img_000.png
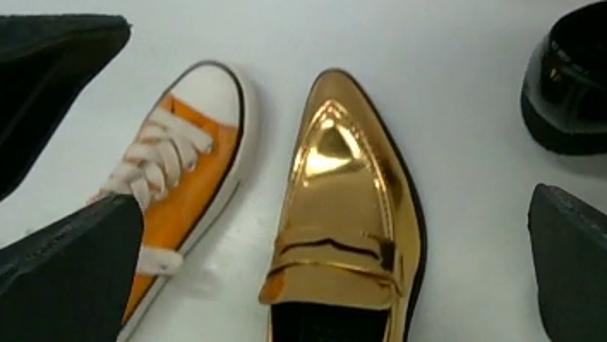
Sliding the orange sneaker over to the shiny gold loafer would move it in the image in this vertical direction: down.
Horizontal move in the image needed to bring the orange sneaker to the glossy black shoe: right.
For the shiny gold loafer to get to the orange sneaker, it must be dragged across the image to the left.
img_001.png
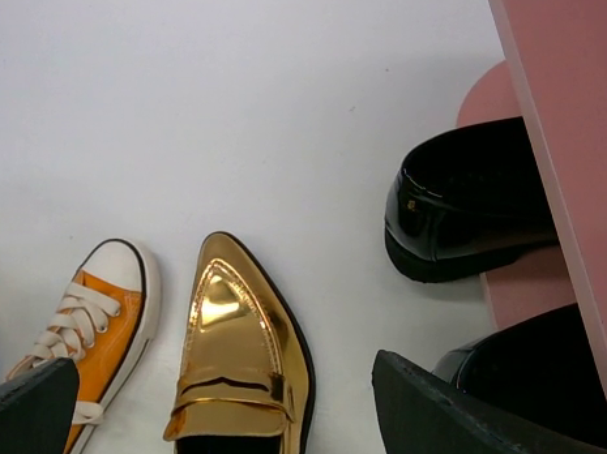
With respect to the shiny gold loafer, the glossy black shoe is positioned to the right in the frame.
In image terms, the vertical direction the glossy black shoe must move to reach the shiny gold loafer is down.
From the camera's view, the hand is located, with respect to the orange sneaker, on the right.
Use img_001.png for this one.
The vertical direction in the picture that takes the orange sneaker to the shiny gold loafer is down.
